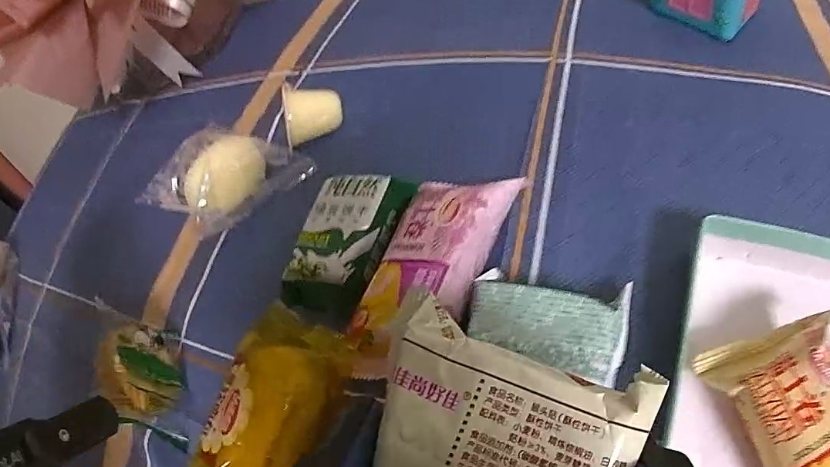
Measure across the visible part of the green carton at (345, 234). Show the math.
Real span ≈ 8.0 cm
Edges: (307, 314), (375, 175)
Span in the image = √((375 − 307)² + (314 − 175)²) = 155 px
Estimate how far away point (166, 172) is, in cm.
24.8
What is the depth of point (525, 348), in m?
0.185
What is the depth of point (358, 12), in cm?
36.3
